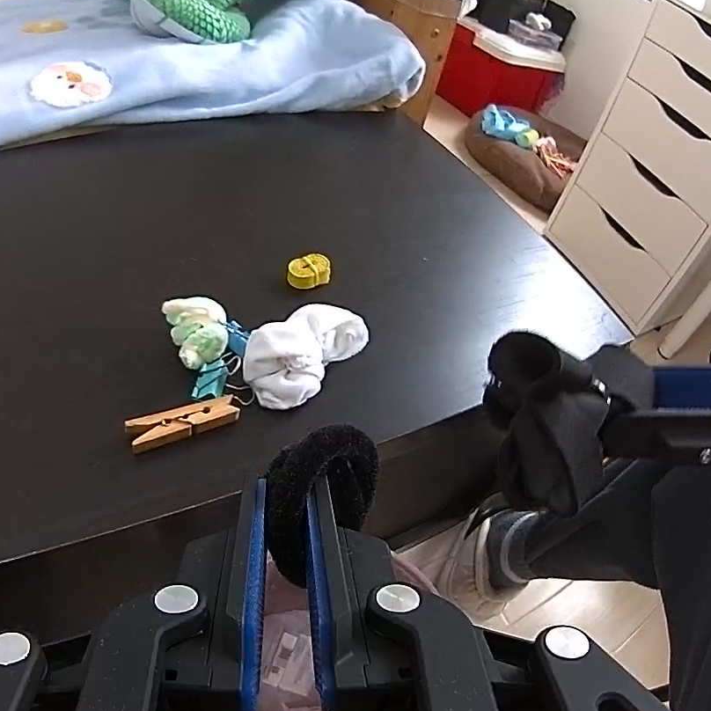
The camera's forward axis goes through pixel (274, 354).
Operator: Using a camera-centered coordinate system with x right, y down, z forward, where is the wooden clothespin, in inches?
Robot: [-2.0, 1.3, 10.8]
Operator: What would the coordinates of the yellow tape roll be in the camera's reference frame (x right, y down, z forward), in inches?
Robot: [0.7, -2.4, 14.4]
